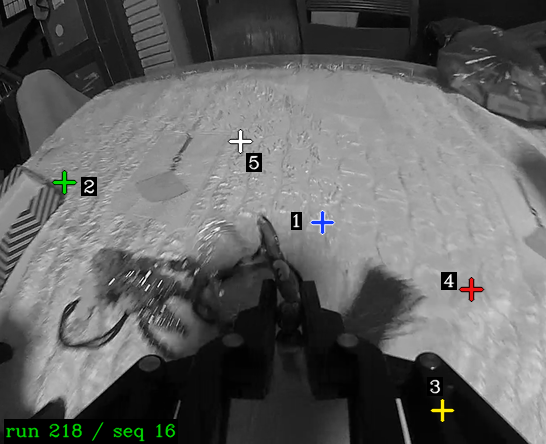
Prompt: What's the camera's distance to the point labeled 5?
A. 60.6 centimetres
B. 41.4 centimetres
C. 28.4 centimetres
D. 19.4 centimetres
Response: C.

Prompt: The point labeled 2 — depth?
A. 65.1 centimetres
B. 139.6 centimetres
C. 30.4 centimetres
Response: C.

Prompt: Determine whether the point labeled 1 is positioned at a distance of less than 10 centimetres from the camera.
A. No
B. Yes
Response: A.

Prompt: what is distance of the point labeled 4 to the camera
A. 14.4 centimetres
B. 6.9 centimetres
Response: A.

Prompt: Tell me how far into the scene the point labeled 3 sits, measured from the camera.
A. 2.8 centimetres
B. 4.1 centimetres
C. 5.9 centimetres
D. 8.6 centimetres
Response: B.

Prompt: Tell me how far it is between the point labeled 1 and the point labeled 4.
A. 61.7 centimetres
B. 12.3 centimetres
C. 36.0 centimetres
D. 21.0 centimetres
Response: B.

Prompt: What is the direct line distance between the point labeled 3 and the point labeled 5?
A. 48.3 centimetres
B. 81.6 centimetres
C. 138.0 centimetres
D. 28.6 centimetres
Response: D.

